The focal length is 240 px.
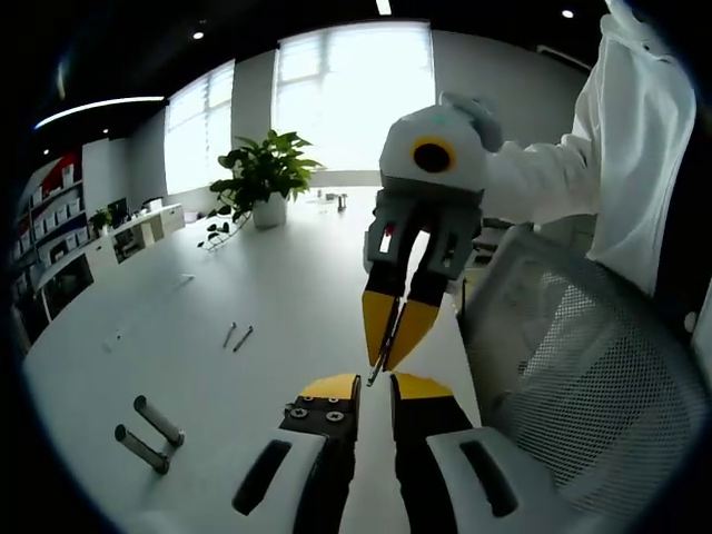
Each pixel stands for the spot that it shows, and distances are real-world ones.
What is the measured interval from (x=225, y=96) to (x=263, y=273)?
3.334 meters

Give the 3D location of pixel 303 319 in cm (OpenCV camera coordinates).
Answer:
(-10.0, 7.1, 33.6)

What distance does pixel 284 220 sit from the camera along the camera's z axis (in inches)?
32.93

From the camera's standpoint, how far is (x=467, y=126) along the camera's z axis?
11.7cm

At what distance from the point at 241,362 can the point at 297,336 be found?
0.086m

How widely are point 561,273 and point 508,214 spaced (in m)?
0.092

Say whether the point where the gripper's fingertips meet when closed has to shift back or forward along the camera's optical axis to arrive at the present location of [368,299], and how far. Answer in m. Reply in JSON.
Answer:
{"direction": "forward", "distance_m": 0.032}

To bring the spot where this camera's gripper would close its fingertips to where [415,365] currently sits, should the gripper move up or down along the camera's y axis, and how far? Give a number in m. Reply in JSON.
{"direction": "down", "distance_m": 0.051}

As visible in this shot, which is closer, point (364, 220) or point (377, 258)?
point (377, 258)

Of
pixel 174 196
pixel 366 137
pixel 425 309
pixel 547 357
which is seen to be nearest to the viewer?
pixel 425 309

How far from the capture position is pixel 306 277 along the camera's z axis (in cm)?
45.5

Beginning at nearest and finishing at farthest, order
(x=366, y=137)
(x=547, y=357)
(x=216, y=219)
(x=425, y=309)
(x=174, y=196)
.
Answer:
(x=425, y=309), (x=547, y=357), (x=216, y=219), (x=366, y=137), (x=174, y=196)

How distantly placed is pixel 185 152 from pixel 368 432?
417.0 centimetres

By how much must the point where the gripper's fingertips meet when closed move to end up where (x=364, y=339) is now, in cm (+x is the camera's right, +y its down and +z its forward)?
(-1.2, 3.0, 18.5)

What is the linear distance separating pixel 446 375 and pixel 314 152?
261.2 cm

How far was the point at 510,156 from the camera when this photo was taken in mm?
199

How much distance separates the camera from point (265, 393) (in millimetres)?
215

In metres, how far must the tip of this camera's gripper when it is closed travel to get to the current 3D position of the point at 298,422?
0.055

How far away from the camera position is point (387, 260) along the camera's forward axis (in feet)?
0.512

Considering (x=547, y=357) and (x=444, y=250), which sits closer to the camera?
(x=444, y=250)

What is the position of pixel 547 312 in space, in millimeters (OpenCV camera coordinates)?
(200, 45, 209)

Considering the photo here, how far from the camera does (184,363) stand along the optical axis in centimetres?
22.9

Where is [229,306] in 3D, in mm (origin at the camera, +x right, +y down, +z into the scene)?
(-246, 60, 357)

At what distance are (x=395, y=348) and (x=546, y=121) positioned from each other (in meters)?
2.905

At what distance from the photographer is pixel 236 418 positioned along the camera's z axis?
17.8 centimetres

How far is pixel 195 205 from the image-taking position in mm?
2791
